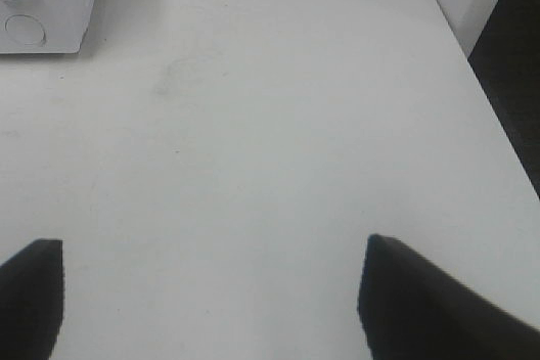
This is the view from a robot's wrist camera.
Looking down from my wrist, is the round button at 25,29 off to my left? Reply YES or NO.
Answer: YES
How far does the TCP still need to travel forward to reach the level of the round button at 25,29? (in millimetres) Reply in plain English.
Answer: Around 402 millimetres forward.
